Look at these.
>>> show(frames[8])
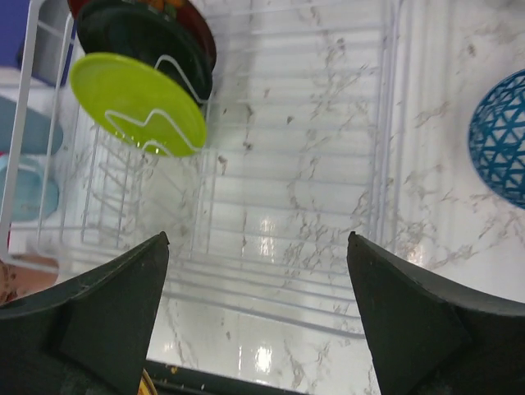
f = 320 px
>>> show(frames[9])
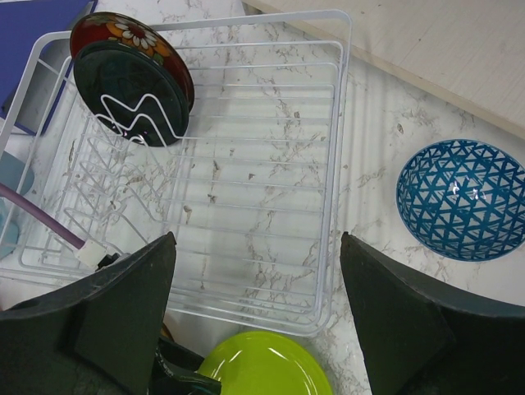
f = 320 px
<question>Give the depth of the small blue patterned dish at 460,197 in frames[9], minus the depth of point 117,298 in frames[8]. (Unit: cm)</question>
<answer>23.9 centimeters</answer>
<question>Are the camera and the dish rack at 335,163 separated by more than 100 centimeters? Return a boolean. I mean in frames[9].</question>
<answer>false</answer>
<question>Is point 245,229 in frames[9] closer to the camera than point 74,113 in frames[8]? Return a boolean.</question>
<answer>true</answer>
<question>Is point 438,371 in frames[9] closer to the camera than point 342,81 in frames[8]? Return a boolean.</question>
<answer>true</answer>
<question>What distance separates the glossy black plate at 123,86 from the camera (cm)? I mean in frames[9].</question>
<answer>37.6 centimeters</answer>
